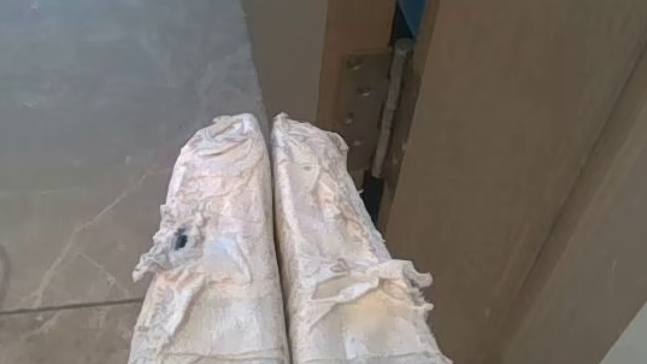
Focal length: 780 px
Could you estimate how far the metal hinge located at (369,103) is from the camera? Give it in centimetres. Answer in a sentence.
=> The metal hinge located at (369,103) sits 71.4cm from the camera.
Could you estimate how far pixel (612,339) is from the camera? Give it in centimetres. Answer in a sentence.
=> Pixel (612,339) sits 55.9cm from the camera.
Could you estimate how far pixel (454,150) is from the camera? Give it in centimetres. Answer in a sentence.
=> Pixel (454,150) sits 55.7cm from the camera.
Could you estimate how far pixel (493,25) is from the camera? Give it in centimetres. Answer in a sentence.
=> Pixel (493,25) sits 47.6cm from the camera.
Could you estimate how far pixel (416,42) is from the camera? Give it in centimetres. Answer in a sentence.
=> Pixel (416,42) sits 65.0cm from the camera.
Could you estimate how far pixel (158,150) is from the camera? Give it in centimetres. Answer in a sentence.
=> Pixel (158,150) sits 100.7cm from the camera.
